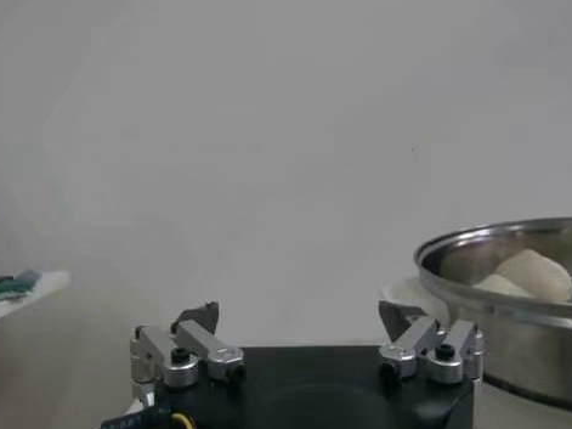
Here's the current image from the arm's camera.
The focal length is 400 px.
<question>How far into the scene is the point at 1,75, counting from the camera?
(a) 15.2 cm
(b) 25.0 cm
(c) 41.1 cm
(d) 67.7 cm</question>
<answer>d</answer>
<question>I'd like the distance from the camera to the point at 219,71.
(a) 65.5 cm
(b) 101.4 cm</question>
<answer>a</answer>
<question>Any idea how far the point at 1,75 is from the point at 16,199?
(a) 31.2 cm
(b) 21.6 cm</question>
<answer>b</answer>
